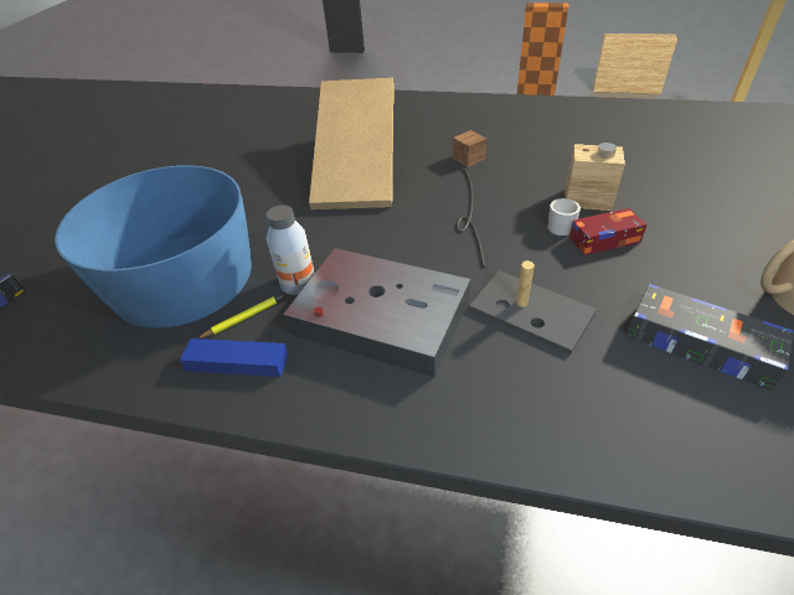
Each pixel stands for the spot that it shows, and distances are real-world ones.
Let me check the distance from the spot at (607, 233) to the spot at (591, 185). About 3.8 inches
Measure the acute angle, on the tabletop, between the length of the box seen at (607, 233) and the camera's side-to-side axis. About 15 degrees
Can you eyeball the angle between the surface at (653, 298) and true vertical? About 90 degrees
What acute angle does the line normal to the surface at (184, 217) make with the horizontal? About 10 degrees
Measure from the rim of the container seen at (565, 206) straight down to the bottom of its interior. About 1.1 inches
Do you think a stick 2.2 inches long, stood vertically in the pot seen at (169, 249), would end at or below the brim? Yes
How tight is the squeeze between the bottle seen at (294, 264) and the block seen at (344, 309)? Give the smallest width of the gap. About 0.5 inches
